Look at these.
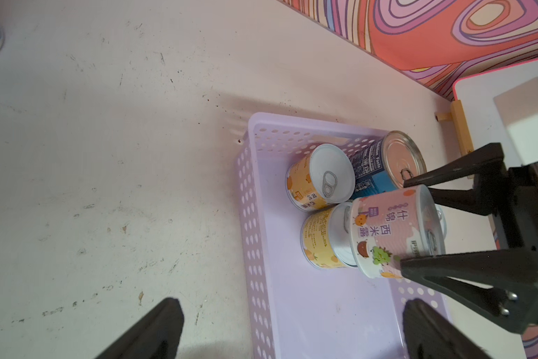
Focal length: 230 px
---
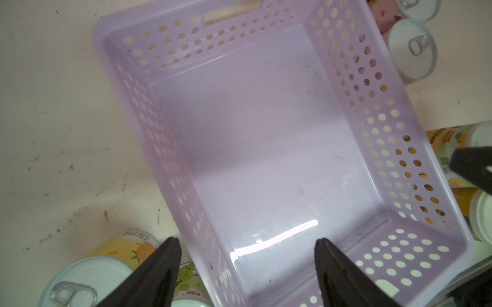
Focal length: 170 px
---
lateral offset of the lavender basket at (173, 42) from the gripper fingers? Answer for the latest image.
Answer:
left: 0.074 meters
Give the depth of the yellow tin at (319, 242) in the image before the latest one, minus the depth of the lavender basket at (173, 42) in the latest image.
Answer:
0.114 meters
